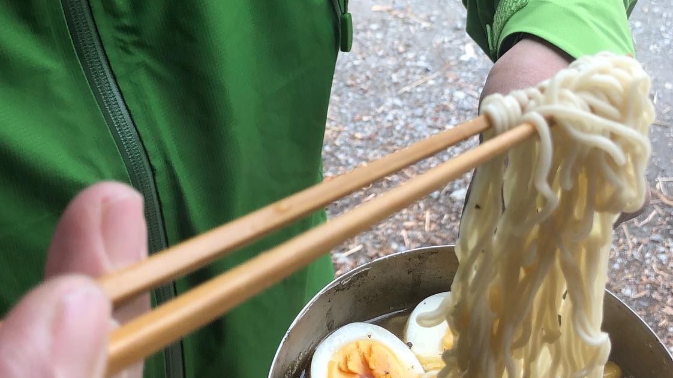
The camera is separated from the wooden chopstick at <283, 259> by 0.286 m.
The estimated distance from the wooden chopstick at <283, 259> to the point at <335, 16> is 0.164 m.
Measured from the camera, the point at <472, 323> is 0.414 m away.
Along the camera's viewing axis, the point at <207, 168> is 0.405 m out.
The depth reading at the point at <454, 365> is 0.425 m.
